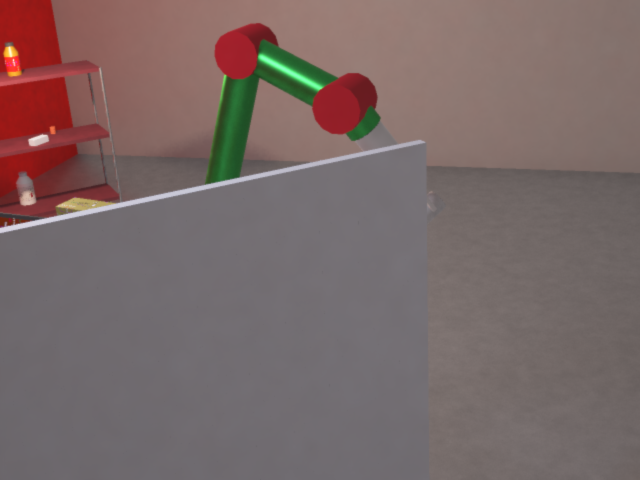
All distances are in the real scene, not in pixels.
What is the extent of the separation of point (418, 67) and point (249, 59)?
10.731 ft

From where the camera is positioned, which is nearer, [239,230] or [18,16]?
[239,230]

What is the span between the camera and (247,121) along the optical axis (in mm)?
1943

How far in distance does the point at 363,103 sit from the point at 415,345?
50.1 centimetres

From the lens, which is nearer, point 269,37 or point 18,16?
point 269,37

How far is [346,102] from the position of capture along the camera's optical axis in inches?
67.15

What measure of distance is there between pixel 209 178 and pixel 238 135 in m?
0.136

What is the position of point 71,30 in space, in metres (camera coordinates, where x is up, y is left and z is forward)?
(1.356, 1.608, 5.499)

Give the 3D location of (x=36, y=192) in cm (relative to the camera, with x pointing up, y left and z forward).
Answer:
(28.7, 171.4, 513.5)

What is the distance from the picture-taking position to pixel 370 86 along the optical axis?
1.774 m

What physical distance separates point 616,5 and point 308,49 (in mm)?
1750

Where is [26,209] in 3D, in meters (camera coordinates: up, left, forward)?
(0.118, 1.138, 3.295)

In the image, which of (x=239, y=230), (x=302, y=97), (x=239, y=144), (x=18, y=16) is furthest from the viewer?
(x=18, y=16)

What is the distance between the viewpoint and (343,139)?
5265 mm

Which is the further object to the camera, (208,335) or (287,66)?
(287,66)

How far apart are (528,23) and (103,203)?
344.2 cm

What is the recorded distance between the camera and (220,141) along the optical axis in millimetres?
1957

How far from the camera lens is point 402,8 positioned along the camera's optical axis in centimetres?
485.3

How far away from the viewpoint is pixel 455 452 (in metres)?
2.598

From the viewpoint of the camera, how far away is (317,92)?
175.6 centimetres

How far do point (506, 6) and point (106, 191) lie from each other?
8.265ft

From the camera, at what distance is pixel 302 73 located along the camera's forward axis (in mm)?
1777

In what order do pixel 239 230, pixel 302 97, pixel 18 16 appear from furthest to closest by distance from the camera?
pixel 18 16 > pixel 302 97 > pixel 239 230
